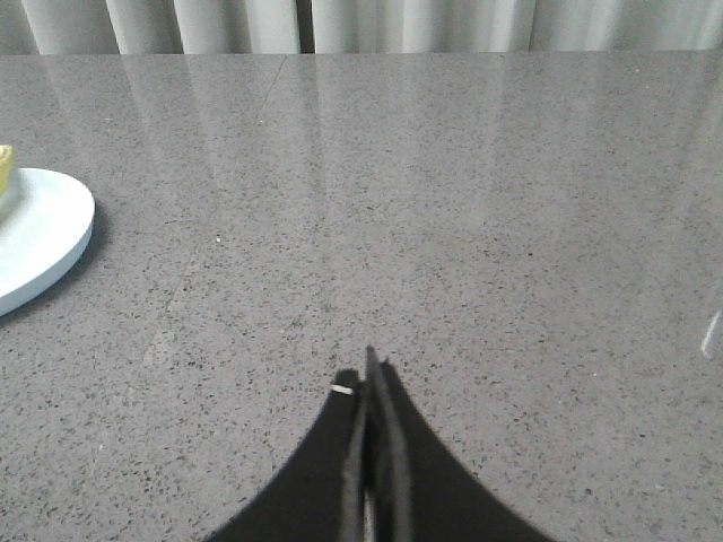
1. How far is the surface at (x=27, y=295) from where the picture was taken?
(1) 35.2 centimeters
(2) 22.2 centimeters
(1)
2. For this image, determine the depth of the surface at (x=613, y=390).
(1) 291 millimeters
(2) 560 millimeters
(1)
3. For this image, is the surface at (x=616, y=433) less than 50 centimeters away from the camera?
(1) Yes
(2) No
(1)
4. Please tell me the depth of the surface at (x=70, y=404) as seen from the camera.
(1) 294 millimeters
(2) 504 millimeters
(1)
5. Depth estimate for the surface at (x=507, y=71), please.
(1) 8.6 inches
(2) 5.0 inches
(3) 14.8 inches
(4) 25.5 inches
(4)
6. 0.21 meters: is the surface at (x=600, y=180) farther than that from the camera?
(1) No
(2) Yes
(2)
